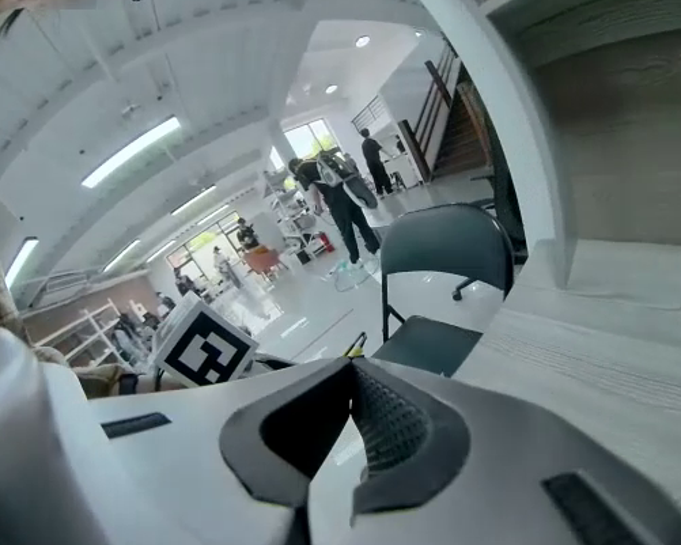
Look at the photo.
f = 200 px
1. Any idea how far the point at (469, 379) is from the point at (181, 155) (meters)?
3.85
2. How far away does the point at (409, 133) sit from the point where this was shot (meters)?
3.21
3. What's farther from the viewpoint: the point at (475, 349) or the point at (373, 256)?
point at (373, 256)
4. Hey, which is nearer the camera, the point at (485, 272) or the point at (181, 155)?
point at (485, 272)
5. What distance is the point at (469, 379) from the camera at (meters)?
0.19
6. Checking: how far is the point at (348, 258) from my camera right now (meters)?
2.92
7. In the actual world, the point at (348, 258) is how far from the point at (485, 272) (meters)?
2.54
